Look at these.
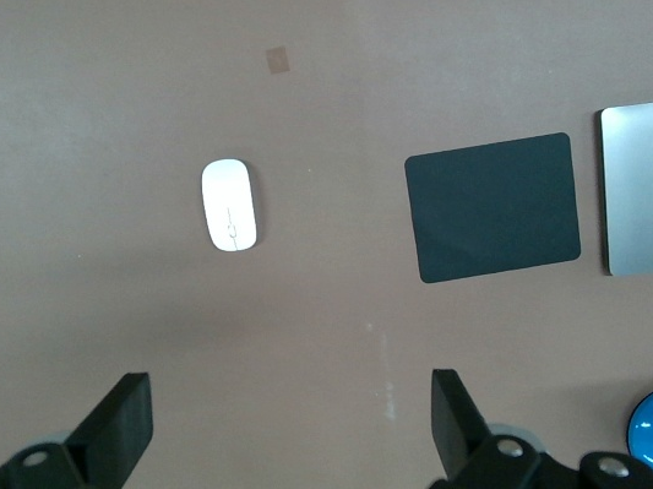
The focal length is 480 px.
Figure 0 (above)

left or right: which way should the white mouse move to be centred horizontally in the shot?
right
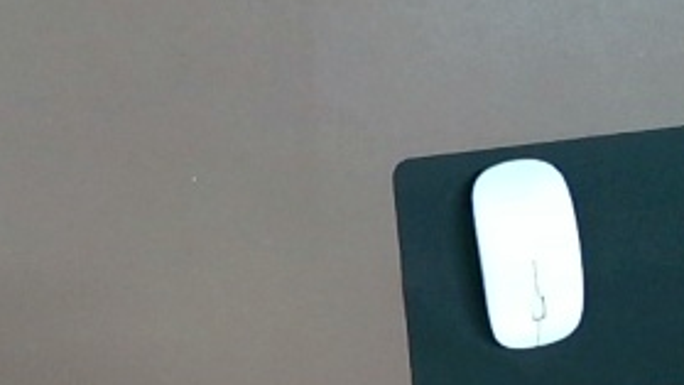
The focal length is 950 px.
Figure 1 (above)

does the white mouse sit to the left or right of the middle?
right
